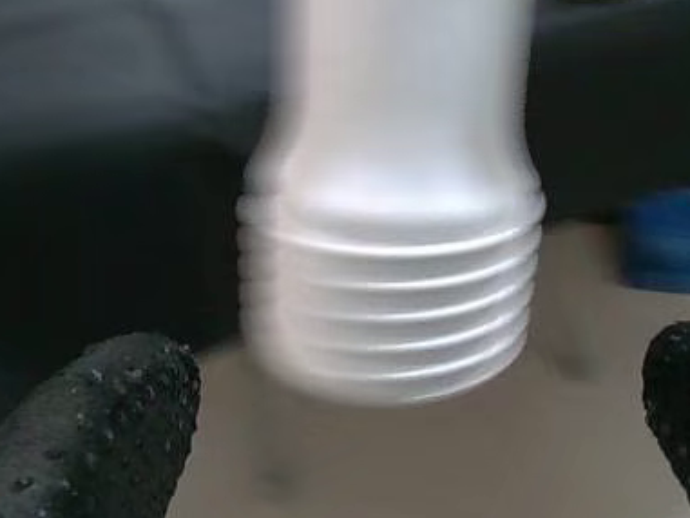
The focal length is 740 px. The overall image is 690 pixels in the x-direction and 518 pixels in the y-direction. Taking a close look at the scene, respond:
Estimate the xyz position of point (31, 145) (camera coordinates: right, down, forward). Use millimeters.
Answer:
(-104, -37, 256)

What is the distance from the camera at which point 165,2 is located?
0.300 metres

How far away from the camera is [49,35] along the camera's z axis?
0.284 metres

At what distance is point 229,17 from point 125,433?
0.246 meters

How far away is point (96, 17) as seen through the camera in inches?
11.50

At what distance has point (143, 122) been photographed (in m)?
0.266

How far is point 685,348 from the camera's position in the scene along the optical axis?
0.091m

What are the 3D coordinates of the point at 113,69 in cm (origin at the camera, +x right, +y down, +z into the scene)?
(-8.2, -6.7, 27.4)

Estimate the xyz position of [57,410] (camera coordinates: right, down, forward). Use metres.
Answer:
(-0.028, 0.015, 0.073)

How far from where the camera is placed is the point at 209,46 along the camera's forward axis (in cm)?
28.5

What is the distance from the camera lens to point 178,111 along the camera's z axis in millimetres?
270

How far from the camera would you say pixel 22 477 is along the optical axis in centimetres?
6.4

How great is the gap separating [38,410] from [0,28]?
253 millimetres

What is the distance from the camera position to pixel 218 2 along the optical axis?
0.985 ft

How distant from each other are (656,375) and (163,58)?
0.229m
